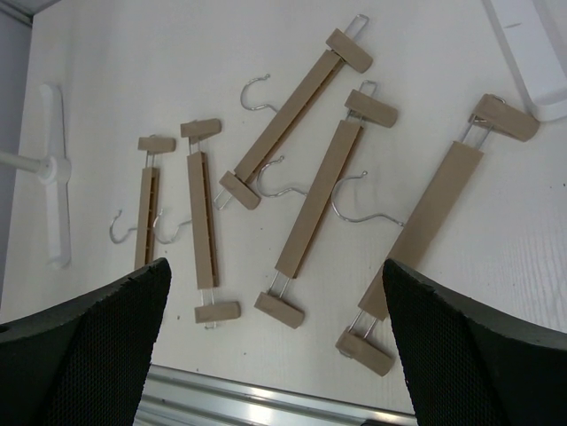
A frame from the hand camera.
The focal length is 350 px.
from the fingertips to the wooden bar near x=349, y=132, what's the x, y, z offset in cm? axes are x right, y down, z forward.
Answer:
(7.6, -11.2, 23.3)
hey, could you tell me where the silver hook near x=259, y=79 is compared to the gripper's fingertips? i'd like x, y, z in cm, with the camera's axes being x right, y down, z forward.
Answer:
(-2.9, -20.4, 31.7)
